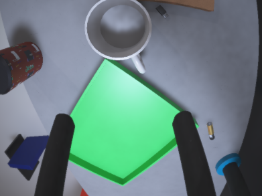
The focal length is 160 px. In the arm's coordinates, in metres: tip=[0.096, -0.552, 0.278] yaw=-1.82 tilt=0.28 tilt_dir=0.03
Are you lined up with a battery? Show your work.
Battery: at (210, 130)
Where the gripper would land: (130, 59)
Gap right in the picture ≈ 0.193 m
Gap up in the picture ≈ -0.153 m
Picture right, in the arm's axes = (cos(yaw), sin(yaw)) = (cos(-1.82), sin(-1.82)) = (-0.247, -0.969)
Picture up, in the arm's axes = (-sin(yaw), cos(yaw)) = (0.969, -0.247)
Move = gap right × picture right + gap up × picture up = 0.193 × (-0.247, -0.969) + (-0.153) × (0.969, -0.247) = (-0.196, -0.149) m
Target = tip + move = (0.096, -0.552) + (-0.196, -0.149) = (-0.100, -0.701) m
Distance to move = √((-0.196)² + (-0.149)²) = 0.246 m
Lined up (within 0.02 m)? 0.246 ≥ 0.02, so no
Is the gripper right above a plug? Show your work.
Plug: at (162, 11)
Where the gripper would land: (130, 59)
Gap right in the picture ≈ 0.053 m
Gap up in the picture ≈ 0.090 m
Picture right, in the arm's axes = (cos(yaw), sin(yaw)) = (cos(-1.82), sin(-1.82)) = (-0.247, -0.969)
Picture up, in the arm's axes = (-sin(yaw), cos(yaw)) = (0.969, -0.247)
Move = gap right × picture right + gap up × picture up = 0.053 × (-0.247, -0.969) + 0.090 × (0.969, -0.247) = (0.074, -0.074) m
Target = tip + move = (0.096, -0.552) + (0.074, -0.074) = (0.170, -0.626) m
Distance to move = √(0.074² + (-0.074)²) = 0.105 m
Lined up (within 0.02 m)? 0.105 ≥ 0.02, so no
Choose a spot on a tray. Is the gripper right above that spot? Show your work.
Tray: at (121, 125)
Where the gripper would land: (130, 59)
Gap right in the picture ≈ -0.020 m
Gap up in the picture ≈ -0.148 m
Picture right, in the arm's axes = (cos(yaw), sin(yaw)) = (cos(-1.82), sin(-1.82)) = (-0.247, -0.969)
Picture up, in the arm's axes = (-sin(yaw), cos(yaw)) = (0.969, -0.247)
Move = gap right × picture right + gap up × picture up = -0.020 × (-0.247, -0.969) + (-0.148) × (0.969, -0.247) = (-0.138, 0.056) m
Target = tip + move = (0.096, -0.552) + (-0.138, 0.056) = (-0.042, -0.496) m
Distance to move = √((-0.138)² + 0.056²) = 0.149 m
Lined up (within 0.02 m)? 0.149 ≥ 0.02, so no
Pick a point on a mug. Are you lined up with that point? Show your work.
Mug: at (119, 28)
Where the gripper would land: (130, 59)
Gap right in the picture ≈ -0.021 m
Gap up in the picture ≈ 0.058 m
Picture right, in the arm's axes = (cos(yaw), sin(yaw)) = (cos(-1.82), sin(-1.82)) = (-0.247, -0.969)
Picture up, in the arm's axes = (-sin(yaw), cos(yaw)) = (0.969, -0.247)
Move = gap right × picture right + gap up × picture up = -0.021 × (-0.247, -0.969) + 0.058 × (0.969, -0.247) = (0.061, 0.006) m
Target = tip + move = (0.096, -0.552) + (0.061, 0.006) = (0.157, -0.546) m
Distance to move = √(0.061² + 0.006²) = 0.061 m
Lined up (within 0.02 m)? 0.061 ≥ 0.02, so no
